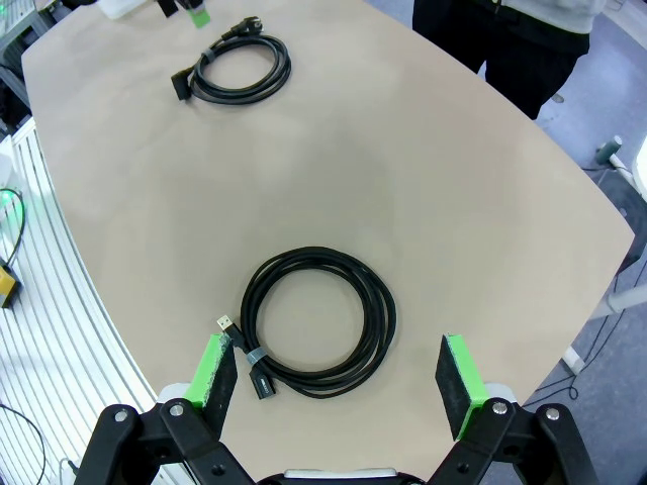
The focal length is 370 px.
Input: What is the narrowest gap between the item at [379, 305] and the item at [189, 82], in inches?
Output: 9
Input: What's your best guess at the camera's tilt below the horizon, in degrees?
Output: 71
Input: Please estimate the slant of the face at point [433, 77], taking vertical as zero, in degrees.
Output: 90
